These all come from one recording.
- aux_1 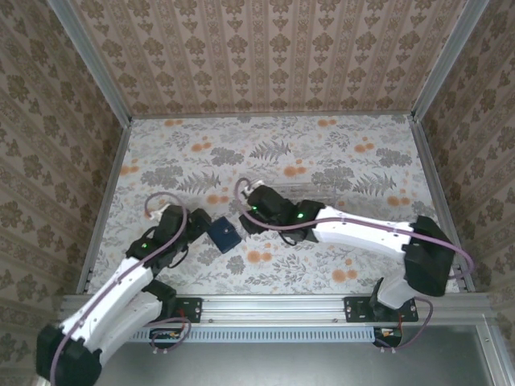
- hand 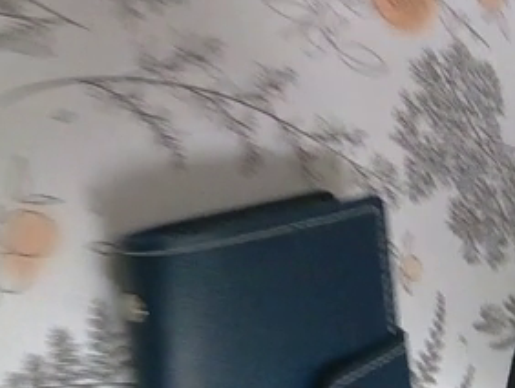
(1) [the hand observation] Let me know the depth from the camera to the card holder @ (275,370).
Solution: 183 mm
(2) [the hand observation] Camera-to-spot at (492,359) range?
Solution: 261 mm
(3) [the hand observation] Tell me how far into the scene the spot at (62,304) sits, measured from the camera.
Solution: 173 mm
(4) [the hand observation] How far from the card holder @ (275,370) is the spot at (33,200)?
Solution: 72 mm
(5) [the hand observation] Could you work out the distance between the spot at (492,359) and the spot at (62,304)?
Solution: 155 mm
